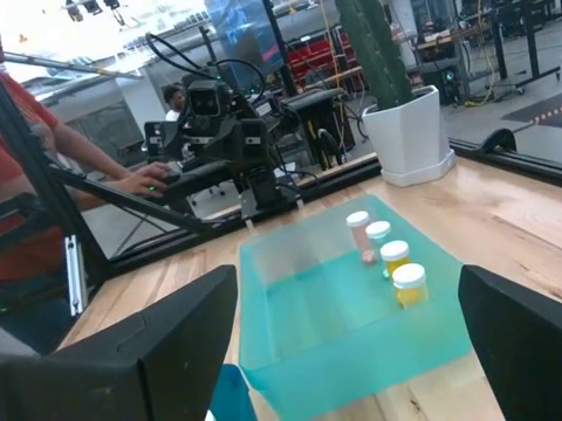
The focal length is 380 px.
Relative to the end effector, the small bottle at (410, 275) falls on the right.
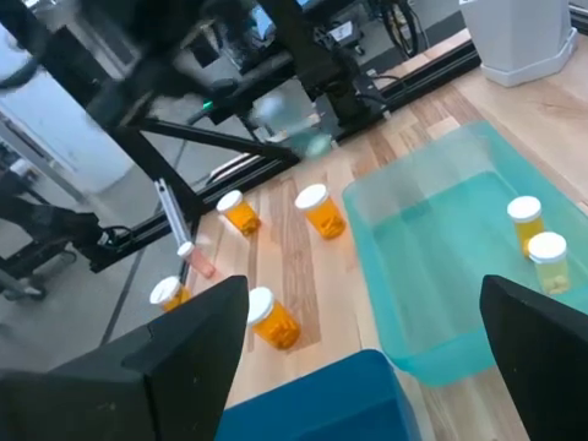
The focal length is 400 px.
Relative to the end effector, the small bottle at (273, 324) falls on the left.
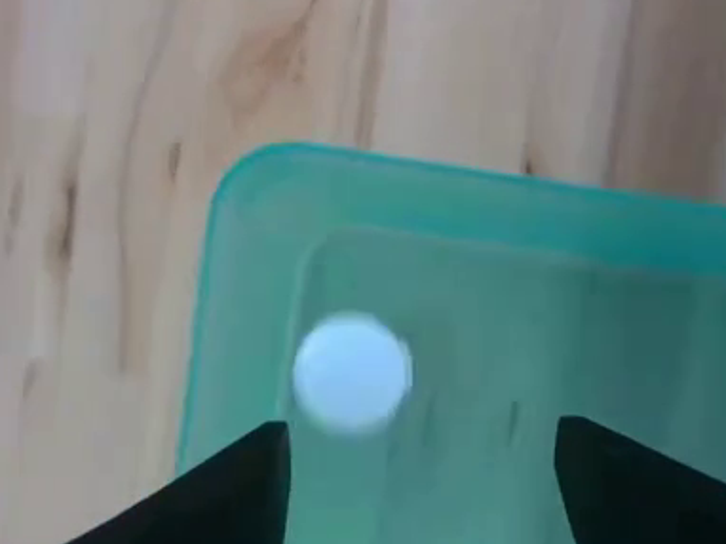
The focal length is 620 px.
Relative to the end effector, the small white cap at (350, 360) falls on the left.
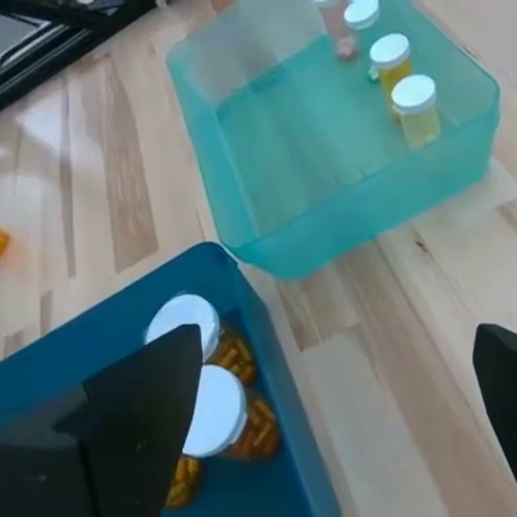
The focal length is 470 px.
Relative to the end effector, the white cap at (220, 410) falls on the left.
